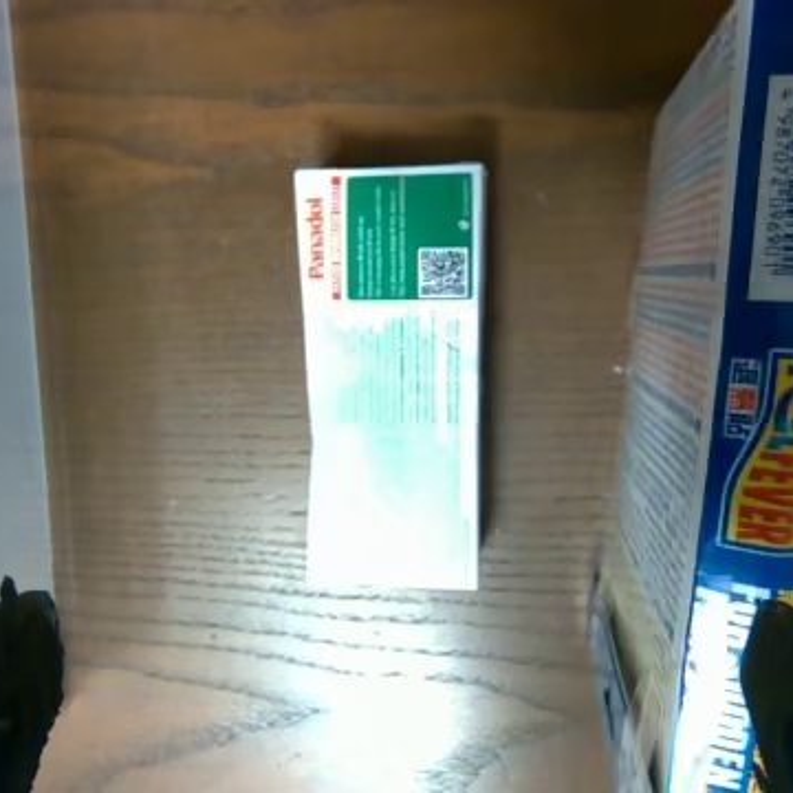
1. What advance is still needed to bring the fingertips level with the white leaflet-print box @ <390, 221> (cm)?
12.2 centimeters.
2. Does the direction the gripper faces take it within 4 centimeters of the blue carton @ <783, 135>?
No.
3. Before grasping the white leaflet-print box @ <390, 221>, what lateral and vertical alignment move is needed (cm)?
0.3 centimeters to the left and 3.3 centimeters up.
